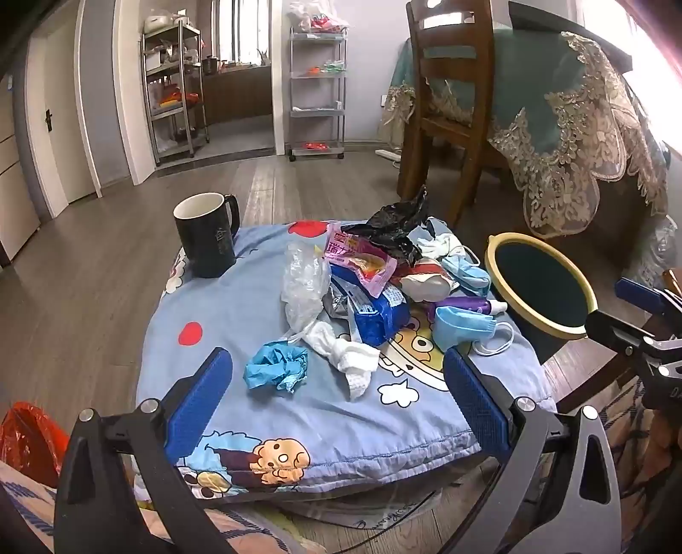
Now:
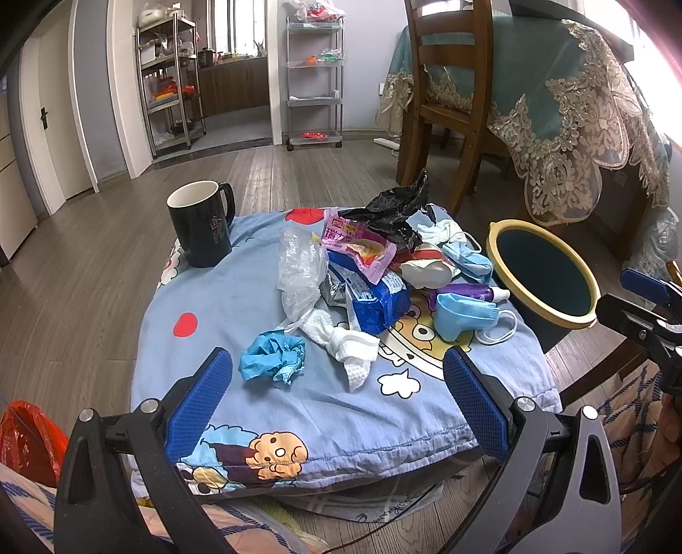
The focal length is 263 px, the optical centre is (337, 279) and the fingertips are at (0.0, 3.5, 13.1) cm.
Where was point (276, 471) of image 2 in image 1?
[279, 476]
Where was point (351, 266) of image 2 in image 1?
[353, 279]
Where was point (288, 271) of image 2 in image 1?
[292, 283]
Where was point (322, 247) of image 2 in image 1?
[325, 260]
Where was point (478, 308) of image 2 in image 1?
[475, 320]
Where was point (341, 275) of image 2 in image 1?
[343, 288]
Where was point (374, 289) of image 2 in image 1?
[375, 303]
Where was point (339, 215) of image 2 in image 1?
[341, 230]
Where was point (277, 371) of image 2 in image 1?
[281, 380]
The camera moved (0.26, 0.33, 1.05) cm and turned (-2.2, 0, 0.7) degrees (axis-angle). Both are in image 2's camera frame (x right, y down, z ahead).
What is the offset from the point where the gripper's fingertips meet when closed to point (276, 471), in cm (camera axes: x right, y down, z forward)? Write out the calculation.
Match in image 1: (279, 476)
Lens distortion: too large to triangulate
Depth by eye ≈ 17.7 cm
Right of the camera ≈ -5.3 cm
Down from the camera ≈ 16.5 cm
Offset = (right, down, depth) - fingertips = (-5.3, 16.5, 17.7) - (0.0, 3.5, 13.1) = (-5.3, 13.0, 4.6) cm
Between the fingers? no
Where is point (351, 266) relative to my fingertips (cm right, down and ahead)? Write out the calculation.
Match in image 1: (353, 279)
Lens distortion: small
Corrected for the turn = (353, 279) rotated by (2.2, 0, -0.7) degrees = (353, 269)
Shift in y = 269 - 266 = 3 px, too small to triangulate
Depth by eye ≈ 30.5 cm
Right of the camera = (x - centre x) * depth / focal length = (351 - 337) * 30.5 / 263 = 1.6 cm
Down from the camera = (y - centre y) * depth / focal length = (266 - 279) * 30.5 / 263 = -1.5 cm
Offset = (right, down, depth) - fingertips = (1.6, -1.5, 30.5) - (0.0, 3.5, 13.1) = (1.6, -5.0, 17.4) cm
Between the fingers? no
